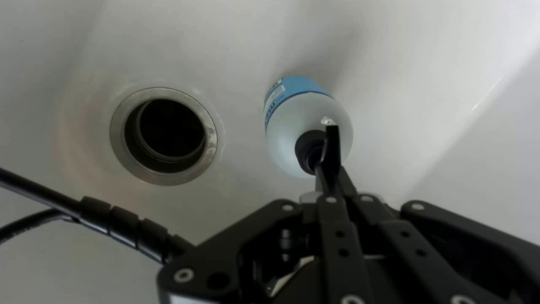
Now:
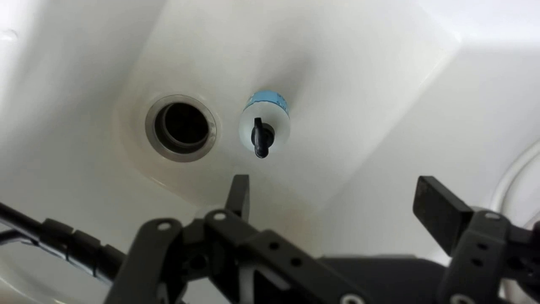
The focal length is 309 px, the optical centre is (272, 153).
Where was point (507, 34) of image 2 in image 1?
out of view
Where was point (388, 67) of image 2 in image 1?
[466, 43]
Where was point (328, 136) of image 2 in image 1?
[375, 142]
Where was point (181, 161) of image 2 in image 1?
[166, 185]
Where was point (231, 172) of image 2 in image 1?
[239, 196]
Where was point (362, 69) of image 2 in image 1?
[430, 46]
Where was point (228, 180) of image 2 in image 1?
[235, 207]
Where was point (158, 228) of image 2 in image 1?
on the gripper
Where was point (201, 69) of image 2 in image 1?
[194, 48]
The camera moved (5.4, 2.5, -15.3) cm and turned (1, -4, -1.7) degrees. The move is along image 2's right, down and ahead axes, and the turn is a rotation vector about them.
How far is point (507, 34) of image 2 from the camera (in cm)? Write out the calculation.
Match in image 1: out of view, so can't triangulate
Depth by eye ≈ 41.3 cm
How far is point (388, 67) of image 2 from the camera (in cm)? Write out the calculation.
Match in image 1: (466, 43)
Lens distortion: small
Corrected for the turn = (466, 43) rotated by (-1, 4, 1.7) degrees = (499, 50)
Parallax in x = 499 − 388 = 111 px
Pixels from centre = 499 − 272 = 227 px
Depth = (focal length × move right − pixels from centre × move ahead) ÷ parallax = (309 × 5.4 − 227 × (-15.3)) ÷ 111 = (1668.6 − (-3473.1)) ÷ 111 = 5141.7 ÷ 111 = 46.3 cm
